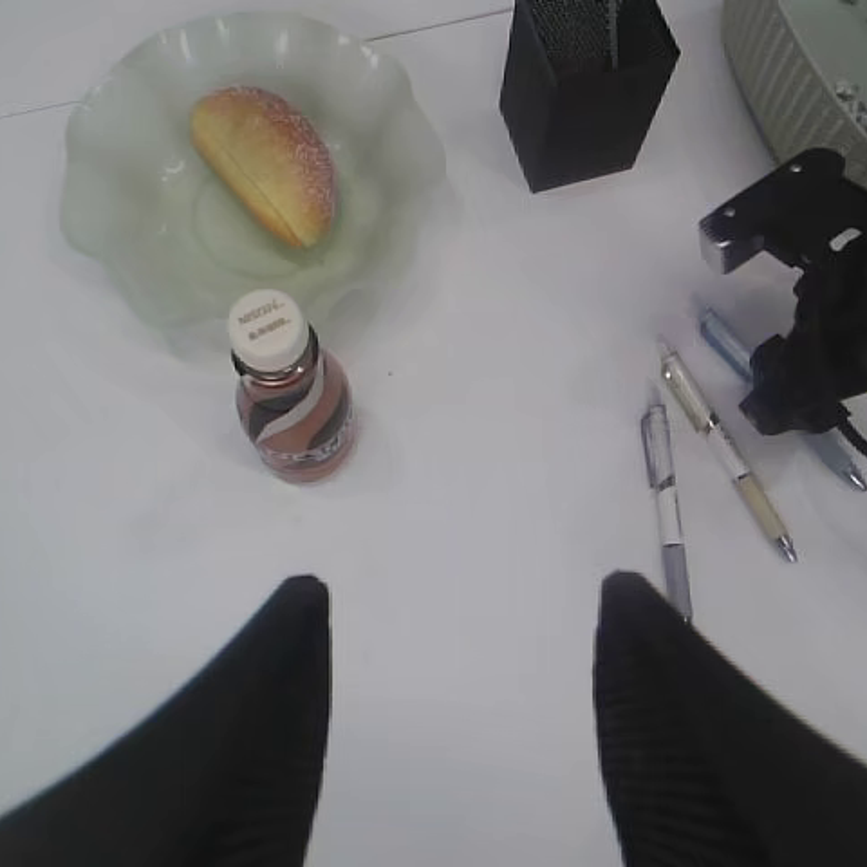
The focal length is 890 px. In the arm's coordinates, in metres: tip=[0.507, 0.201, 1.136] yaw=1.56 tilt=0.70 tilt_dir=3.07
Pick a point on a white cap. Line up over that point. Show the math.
White cap: pixel (268, 324)
Where the gripper would land: (417, 692)
Error right in the picture ≈ -0.067 m
Error up in the picture ≈ 0.140 m
Picture right, in the arm's axes = (cos(yaw), sin(yaw)) = (cos(1.56), sin(1.56)) = (0.011, 1.000)
Picture up, in the arm's axes = (-sin(yaw), cos(yaw)) = (-1.000, 0.011)
Move = error right × picture right + error up × picture up = -0.067 × (0.011, 1.000) + 0.140 × (-1.000, 0.011) = (-0.141, -0.065) m
Target = tip + move = (0.507, 0.201) + (-0.141, -0.065) = (0.366, 0.136) m
Length of the move = √((-0.141)² + (-0.065)²) = 0.155 m
Lined up already (within 0.02 m)? 0.155 ≥ 0.02, so no
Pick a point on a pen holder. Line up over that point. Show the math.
Pen holder: pixel (620, 73)
Where the gripper would land: (417, 692)
Error right in the picture ≈ 0.103 m
Error up in the picture ≈ 0.317 m
Picture right, in the arm's axes = (cos(yaw), sin(yaw)) = (cos(1.56), sin(1.56)) = (0.011, 1.000)
Picture up, in the arm's axes = (-sin(yaw), cos(yaw)) = (-1.000, 0.011)
Move = error right × picture right + error up × picture up = 0.103 × (0.011, 1.000) + 0.317 × (-1.000, 0.011) = (-0.316, 0.106) m
Target = tip + move = (0.507, 0.201) + (-0.316, 0.106) = (0.191, 0.307) m
Length of the move = √((-0.316)² + 0.106²) = 0.333 m
Lined up already (within 0.02 m)? 0.333 ≥ 0.02, so no
